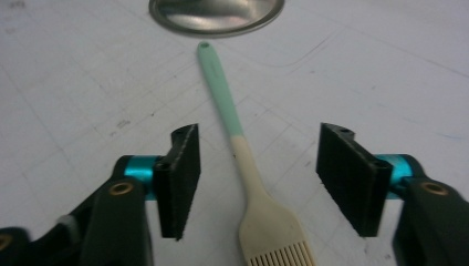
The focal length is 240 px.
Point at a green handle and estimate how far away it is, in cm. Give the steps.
Location: (210, 63)
Edges: (211, 92), (228, 86)
Apparent size = √((228 - 211)² + (92 - 86)²) = 18 px
True size ≈ 1.4 cm
Depth = focal length × true size / apparent size = 240 × 1.4 / 18 = 18.7 cm
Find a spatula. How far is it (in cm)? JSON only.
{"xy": [272, 238], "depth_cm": 12.1}
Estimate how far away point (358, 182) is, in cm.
7.4
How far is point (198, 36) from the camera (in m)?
0.223
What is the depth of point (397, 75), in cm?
18.7
